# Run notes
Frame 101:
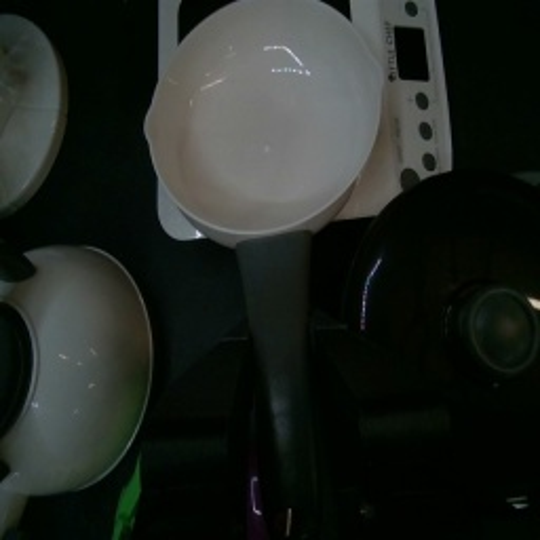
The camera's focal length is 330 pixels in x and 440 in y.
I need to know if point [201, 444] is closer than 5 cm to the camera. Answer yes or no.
no

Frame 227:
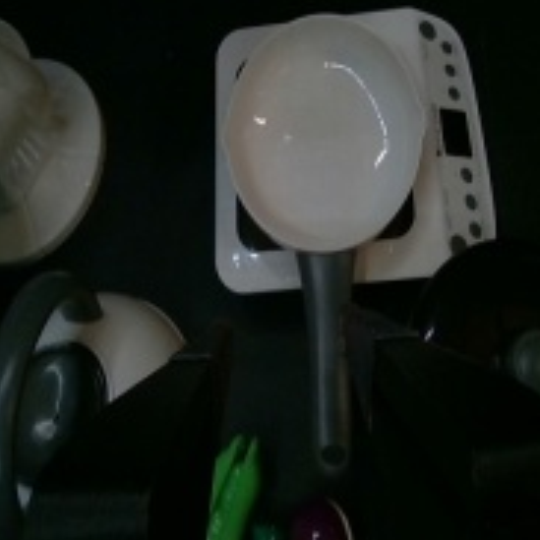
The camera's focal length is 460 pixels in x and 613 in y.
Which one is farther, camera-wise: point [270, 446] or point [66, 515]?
point [270, 446]

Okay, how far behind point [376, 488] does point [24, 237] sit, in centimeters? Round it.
6 cm

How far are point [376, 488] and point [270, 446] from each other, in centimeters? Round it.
6 cm

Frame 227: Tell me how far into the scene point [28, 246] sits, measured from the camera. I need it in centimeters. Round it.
32 cm

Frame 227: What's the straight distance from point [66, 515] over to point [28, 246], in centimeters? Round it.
29 cm

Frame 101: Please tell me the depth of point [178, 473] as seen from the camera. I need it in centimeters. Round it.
7 cm

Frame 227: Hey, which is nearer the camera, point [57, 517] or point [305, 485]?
point [57, 517]

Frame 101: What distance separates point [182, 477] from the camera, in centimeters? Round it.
7 cm

